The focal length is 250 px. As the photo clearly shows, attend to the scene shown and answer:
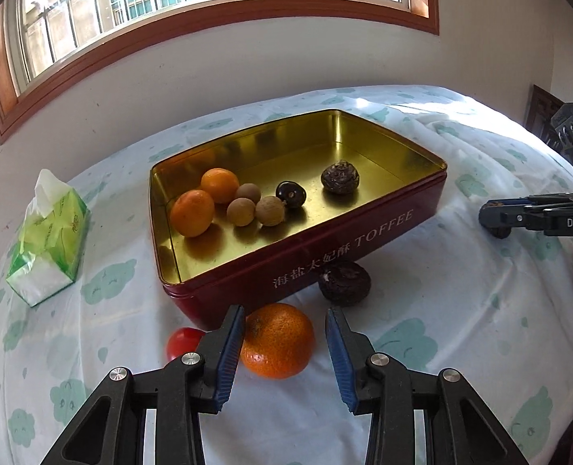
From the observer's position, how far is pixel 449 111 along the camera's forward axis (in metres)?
0.445

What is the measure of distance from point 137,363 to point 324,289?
13.8cm

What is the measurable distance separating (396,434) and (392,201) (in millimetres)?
141

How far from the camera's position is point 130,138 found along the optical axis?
0.543 metres

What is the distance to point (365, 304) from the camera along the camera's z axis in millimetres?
152

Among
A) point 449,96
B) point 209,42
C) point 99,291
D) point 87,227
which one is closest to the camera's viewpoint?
point 99,291

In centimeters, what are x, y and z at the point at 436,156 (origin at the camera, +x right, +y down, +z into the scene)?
(13.3, -6.9, 18.5)

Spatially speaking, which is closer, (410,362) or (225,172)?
(410,362)

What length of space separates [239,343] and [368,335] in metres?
0.080

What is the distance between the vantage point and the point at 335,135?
1.014ft

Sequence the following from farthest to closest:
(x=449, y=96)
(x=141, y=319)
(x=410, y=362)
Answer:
(x=449, y=96) → (x=141, y=319) → (x=410, y=362)

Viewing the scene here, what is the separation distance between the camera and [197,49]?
469 mm

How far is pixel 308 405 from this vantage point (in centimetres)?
11.0

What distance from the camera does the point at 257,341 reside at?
0.348 feet

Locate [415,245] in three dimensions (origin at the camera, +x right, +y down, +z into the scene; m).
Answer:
(0.104, 0.010, 0.182)

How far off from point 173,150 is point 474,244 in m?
0.437

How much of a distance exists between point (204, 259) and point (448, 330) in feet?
0.620

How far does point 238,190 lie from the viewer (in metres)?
0.221

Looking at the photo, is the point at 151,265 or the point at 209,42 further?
the point at 209,42

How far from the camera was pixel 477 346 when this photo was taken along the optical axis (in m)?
0.114

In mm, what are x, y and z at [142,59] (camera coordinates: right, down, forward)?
(-353, -435, 427)

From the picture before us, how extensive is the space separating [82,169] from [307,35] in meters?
0.736
